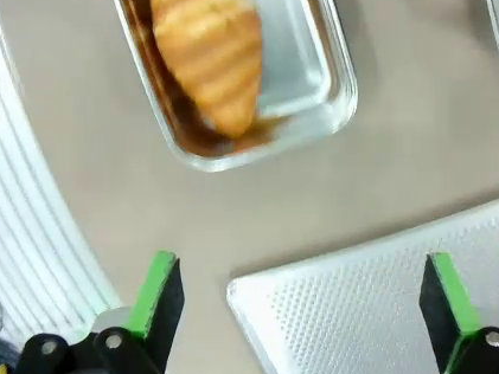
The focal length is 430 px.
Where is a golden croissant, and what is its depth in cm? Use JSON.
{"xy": [206, 40], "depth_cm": 26.0}
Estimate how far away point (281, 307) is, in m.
0.379
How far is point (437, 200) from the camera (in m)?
0.354
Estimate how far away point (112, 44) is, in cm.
30.3
